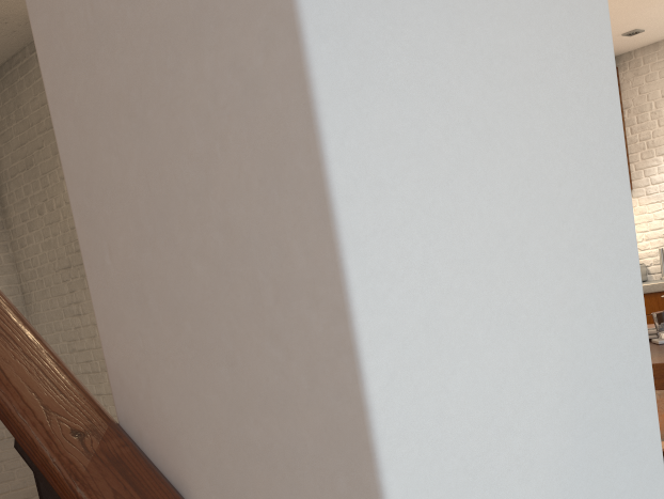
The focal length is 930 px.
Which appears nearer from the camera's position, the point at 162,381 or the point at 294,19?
the point at 294,19

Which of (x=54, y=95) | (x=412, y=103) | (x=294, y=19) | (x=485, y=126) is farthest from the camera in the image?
(x=54, y=95)

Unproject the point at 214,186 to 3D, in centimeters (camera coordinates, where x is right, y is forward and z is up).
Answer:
(-11, 90, 6)

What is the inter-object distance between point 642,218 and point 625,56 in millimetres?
1336

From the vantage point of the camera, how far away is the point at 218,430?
94cm

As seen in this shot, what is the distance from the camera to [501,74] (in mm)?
939

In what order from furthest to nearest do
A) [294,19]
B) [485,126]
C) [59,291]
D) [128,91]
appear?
[59,291], [128,91], [485,126], [294,19]

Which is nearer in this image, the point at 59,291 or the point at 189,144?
the point at 189,144

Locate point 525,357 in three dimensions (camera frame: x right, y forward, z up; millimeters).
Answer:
(190, 909, -104)

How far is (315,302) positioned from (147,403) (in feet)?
1.07

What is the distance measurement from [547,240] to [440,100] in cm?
19

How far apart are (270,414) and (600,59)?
1.73ft

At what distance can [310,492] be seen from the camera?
2.75ft

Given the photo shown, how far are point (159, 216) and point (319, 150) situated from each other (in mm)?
254

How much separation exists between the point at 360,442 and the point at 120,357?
0.40 metres

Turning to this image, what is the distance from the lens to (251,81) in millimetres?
838

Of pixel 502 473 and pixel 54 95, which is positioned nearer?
pixel 502 473

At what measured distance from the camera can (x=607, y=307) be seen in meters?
1.01

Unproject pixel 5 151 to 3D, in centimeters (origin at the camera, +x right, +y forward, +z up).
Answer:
(-215, 651, 62)

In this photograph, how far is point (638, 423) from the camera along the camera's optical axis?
1.03 metres

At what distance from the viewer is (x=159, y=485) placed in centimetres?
100

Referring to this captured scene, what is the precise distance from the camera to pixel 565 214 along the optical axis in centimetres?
98

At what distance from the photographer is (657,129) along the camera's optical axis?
8056mm
